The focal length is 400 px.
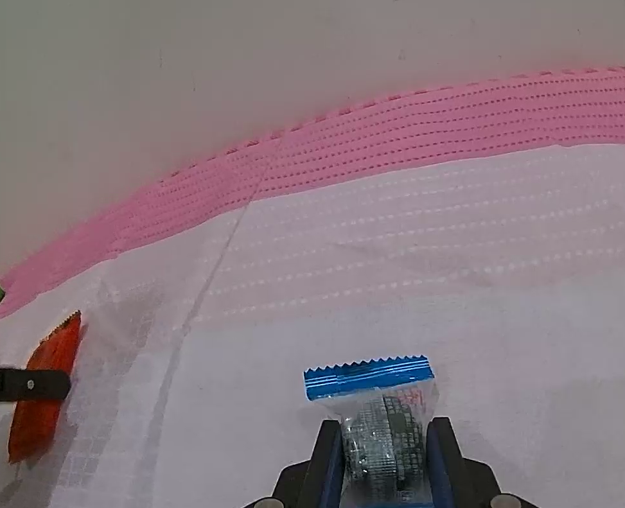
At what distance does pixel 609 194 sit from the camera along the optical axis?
0.566 feet

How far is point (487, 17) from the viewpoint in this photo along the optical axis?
1.035ft

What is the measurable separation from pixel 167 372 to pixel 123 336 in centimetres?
6.7

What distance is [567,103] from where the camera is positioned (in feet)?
0.881

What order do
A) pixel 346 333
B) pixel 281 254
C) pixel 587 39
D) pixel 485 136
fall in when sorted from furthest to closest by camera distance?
pixel 587 39 > pixel 485 136 > pixel 281 254 > pixel 346 333

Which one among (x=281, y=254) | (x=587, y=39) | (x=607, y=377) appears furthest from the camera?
(x=587, y=39)

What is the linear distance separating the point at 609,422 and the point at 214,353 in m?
0.169

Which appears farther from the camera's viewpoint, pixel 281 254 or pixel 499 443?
pixel 281 254

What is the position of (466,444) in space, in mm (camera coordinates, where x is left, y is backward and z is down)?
(-47, -106, 59)

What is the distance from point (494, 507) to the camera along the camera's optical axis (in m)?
0.060

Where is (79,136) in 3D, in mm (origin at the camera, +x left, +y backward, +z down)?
(301, -432, -163)

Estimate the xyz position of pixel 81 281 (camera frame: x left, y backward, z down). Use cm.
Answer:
(22.9, -34.2, 1.5)

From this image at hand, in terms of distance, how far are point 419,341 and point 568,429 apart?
6.6 cm

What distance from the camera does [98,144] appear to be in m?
0.438

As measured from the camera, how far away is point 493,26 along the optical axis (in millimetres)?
319

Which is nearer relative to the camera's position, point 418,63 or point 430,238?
point 430,238

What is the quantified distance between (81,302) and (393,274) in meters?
0.272

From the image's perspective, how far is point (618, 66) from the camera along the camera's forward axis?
0.295 m

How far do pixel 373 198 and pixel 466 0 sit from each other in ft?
0.829

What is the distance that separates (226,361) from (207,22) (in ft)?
1.147

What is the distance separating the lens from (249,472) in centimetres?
12.6

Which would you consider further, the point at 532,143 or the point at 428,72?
the point at 428,72

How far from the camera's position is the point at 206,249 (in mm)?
270
